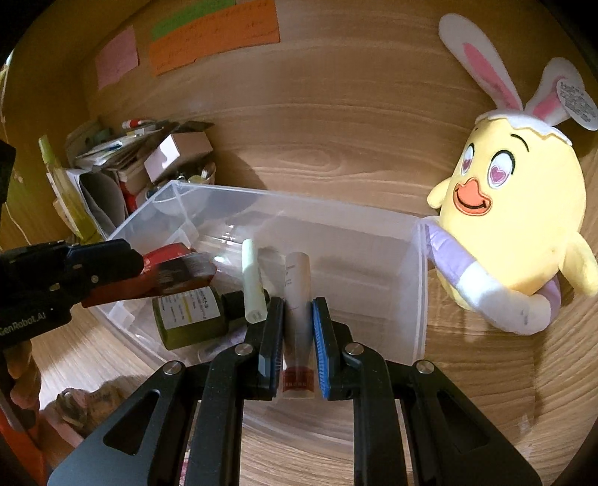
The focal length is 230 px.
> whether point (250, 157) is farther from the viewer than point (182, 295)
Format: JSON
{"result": true}
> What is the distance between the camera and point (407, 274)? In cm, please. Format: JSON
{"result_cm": 16}
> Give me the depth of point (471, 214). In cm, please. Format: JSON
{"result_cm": 13}
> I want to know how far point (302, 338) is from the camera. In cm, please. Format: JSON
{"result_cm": 10}
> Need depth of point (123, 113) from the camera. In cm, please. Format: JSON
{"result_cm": 28}
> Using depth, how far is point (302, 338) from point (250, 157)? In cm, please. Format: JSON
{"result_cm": 26}
